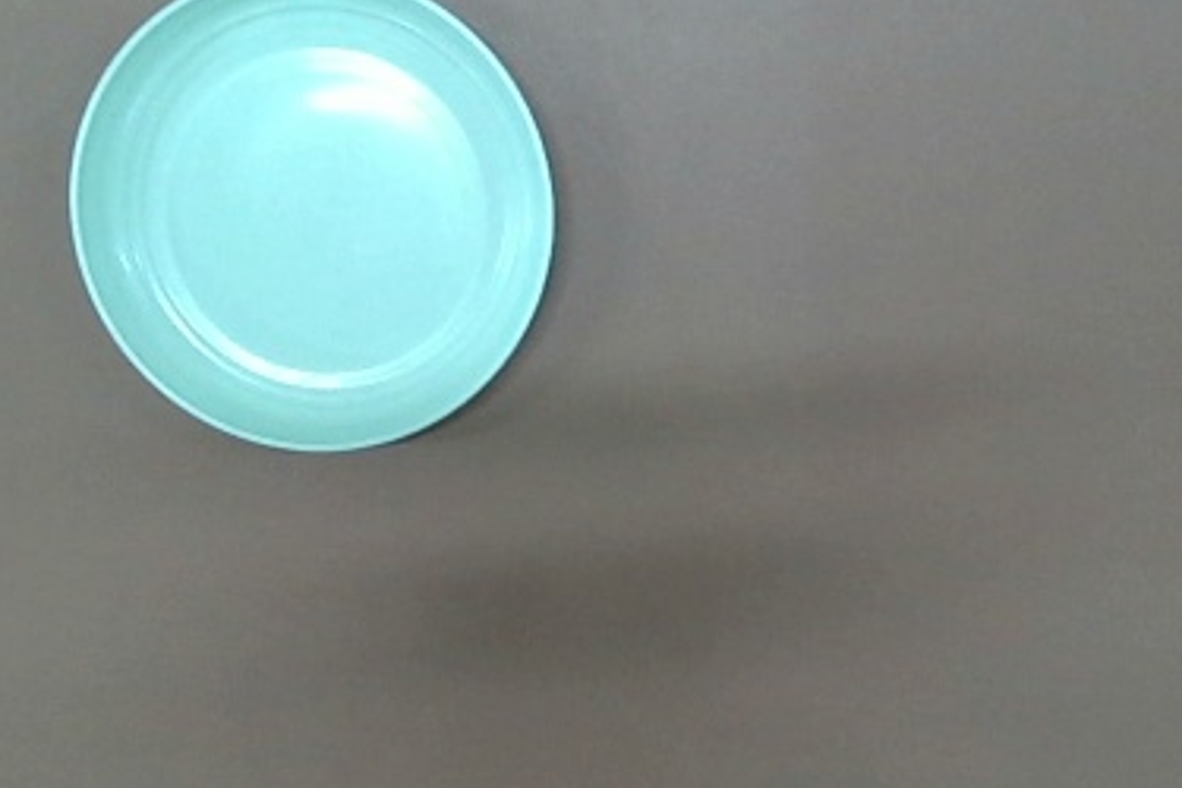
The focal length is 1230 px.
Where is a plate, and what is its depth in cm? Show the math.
Location: (310, 197)
Endpoints: (74, 208), (553, 208)
Span in pixels = 553 - 74 = 479 px
Real span: about 19.7 cm
Depth = focal length * real span / span in pixels = 1230 * 19.7 / 479 = 50.6 cm
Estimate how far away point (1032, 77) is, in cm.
51.0
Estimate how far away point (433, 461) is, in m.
0.542
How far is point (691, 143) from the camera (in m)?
0.516
